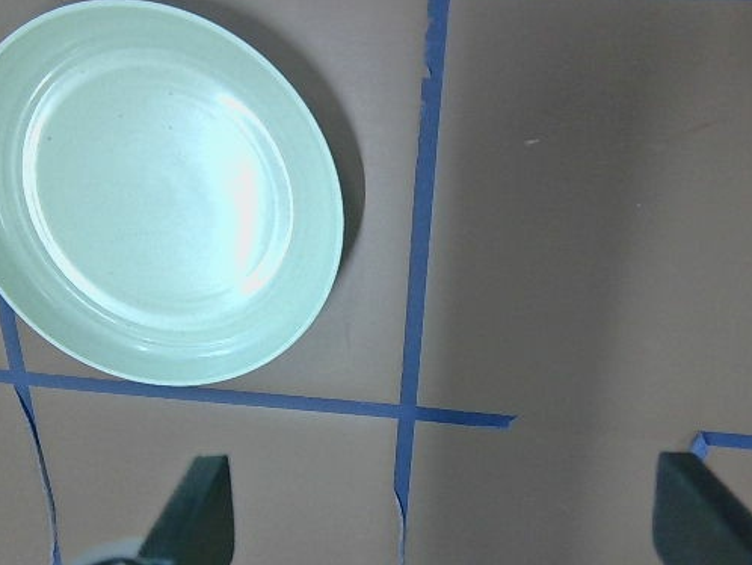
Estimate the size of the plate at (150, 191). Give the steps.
Actual size ≈ 19.7 cm
Edge pixels: (0, 45), (295, 340)
Size in pixels = √((295 - 0)² + (340 - 45)²) = 417 px
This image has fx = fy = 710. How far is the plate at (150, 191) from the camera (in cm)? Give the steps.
Depth = focal length × actual size / size in pixels = 710 × 19.7 / 417 = 33.5 cm
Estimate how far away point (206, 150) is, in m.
0.356
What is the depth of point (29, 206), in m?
0.373
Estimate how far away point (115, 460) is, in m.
0.454
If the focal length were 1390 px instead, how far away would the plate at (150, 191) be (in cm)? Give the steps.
Depth = focal length × actual size / size in pixels = 1390 × 19.7 / 417 = 65.7 cm
